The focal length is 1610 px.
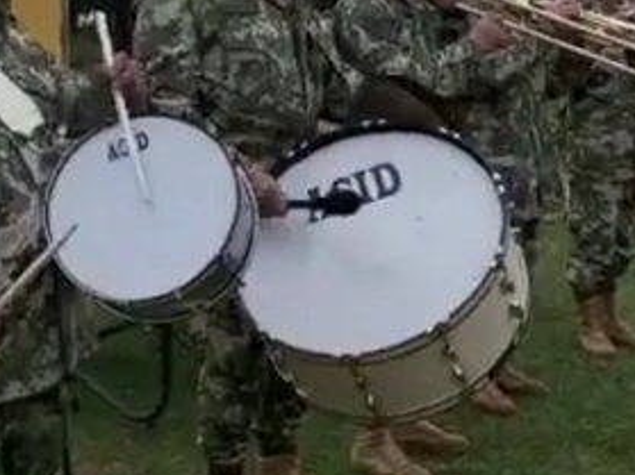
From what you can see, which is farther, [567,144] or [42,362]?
[567,144]

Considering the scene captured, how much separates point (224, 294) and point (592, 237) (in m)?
3.67

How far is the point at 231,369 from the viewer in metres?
4.12

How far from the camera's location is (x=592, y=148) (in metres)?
6.53

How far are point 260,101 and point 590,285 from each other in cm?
293

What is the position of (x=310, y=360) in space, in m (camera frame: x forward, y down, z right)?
(3.71, 0.28, -0.02)

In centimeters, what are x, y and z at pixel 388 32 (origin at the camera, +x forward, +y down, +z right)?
(490, -62, 22)

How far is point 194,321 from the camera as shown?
4.21 meters

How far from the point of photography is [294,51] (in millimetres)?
4177

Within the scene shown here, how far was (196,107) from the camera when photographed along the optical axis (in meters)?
4.03

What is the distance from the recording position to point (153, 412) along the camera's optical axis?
5575mm

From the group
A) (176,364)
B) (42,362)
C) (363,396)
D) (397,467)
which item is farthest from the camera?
(176,364)

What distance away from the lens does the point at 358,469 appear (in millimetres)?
5078

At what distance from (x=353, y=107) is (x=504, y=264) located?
93cm

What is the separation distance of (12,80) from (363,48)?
194cm

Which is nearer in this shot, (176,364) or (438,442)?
(438,442)

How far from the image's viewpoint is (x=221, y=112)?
4.06 metres

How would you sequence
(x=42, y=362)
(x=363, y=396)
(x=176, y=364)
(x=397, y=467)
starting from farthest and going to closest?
(x=176, y=364) > (x=397, y=467) > (x=363, y=396) > (x=42, y=362)

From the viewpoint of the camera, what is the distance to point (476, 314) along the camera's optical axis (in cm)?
373

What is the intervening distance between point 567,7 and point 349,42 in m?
1.15

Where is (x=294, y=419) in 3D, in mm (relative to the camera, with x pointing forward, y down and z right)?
(4349, 490, -61)

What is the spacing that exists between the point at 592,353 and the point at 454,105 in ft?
5.54

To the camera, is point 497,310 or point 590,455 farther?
point 590,455
